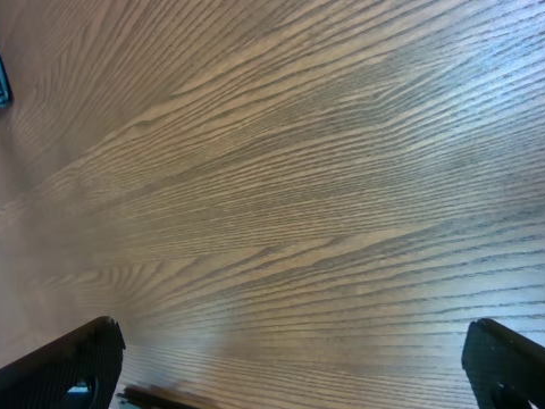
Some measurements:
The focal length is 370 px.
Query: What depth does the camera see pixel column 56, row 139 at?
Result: 55.4 cm
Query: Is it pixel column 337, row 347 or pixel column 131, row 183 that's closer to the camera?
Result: pixel column 337, row 347
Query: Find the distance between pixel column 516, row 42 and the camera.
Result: 18.0 cm
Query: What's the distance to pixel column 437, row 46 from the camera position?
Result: 20.4 cm
